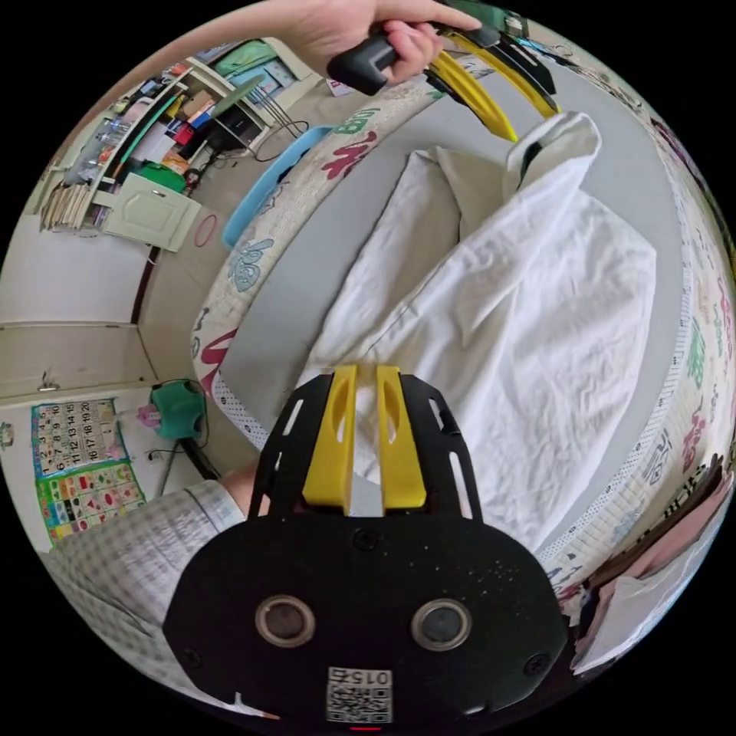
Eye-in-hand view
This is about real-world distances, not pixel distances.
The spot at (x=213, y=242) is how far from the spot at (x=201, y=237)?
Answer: roughly 28.3 cm
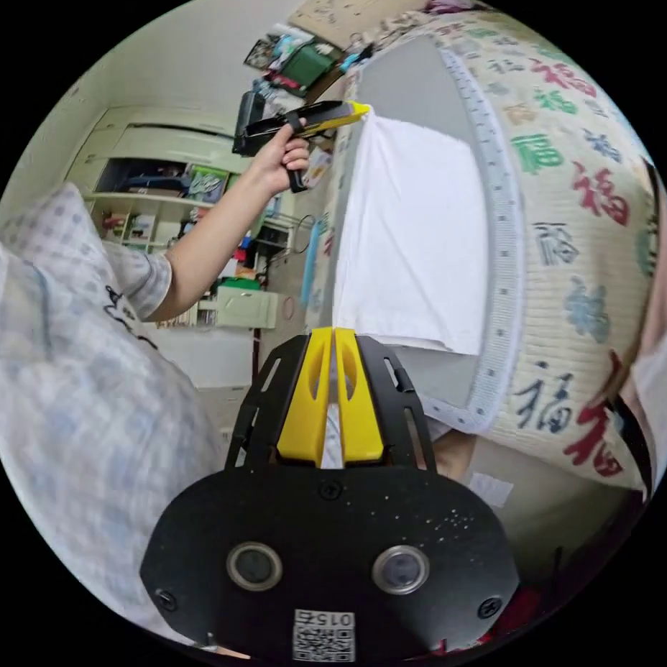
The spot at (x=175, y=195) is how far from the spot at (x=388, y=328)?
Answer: roughly 316.8 cm
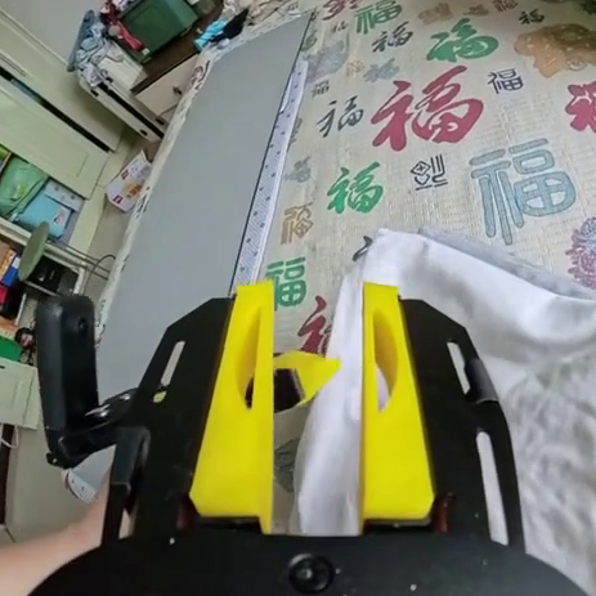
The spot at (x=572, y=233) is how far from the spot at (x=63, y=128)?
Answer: roughly 393.2 cm
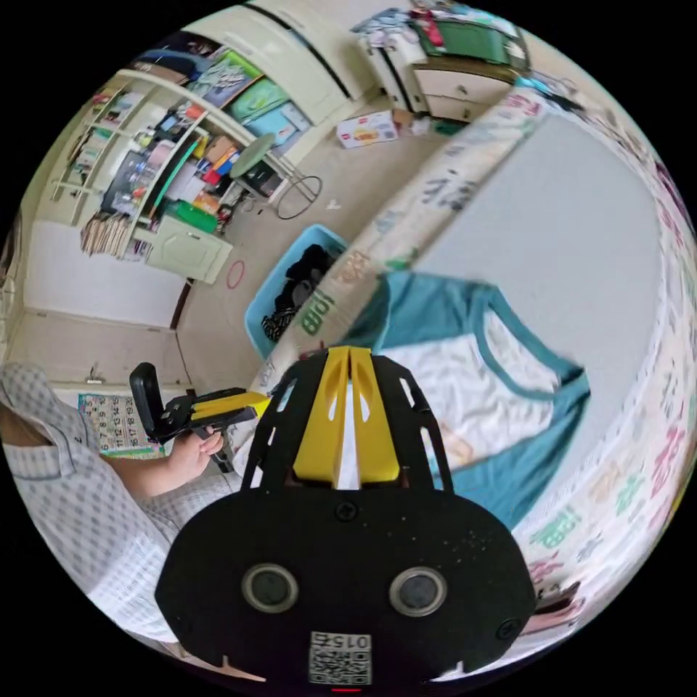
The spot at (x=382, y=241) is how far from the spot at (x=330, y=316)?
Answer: roughly 26.0 cm
